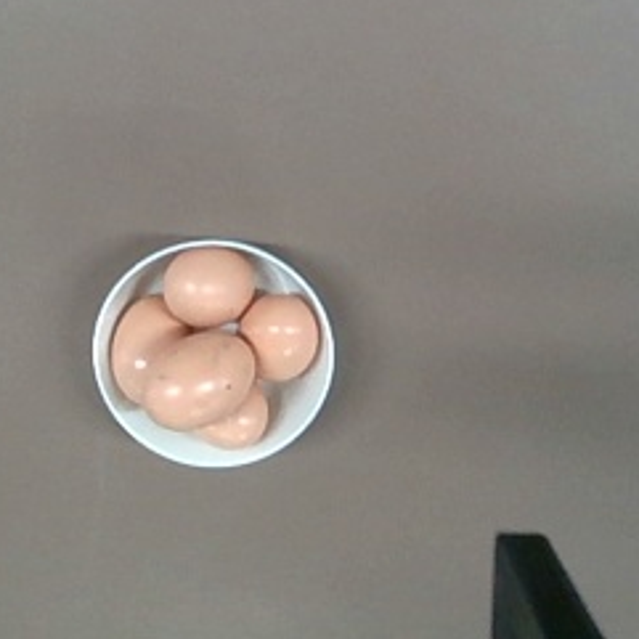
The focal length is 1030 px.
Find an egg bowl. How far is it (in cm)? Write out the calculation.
Pixel: (295, 401)
Endpoints: (94, 353), (332, 353)
Size in pixels = 332 − 94 = 238 px
Actual size ≈ 12.0 cm
Distance = focal length × actual size ÷ size in pixels = 1030 × 12.0 ÷ 238 = 51.9 cm
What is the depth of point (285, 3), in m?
0.517
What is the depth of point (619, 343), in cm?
55.0
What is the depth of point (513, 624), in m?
0.135
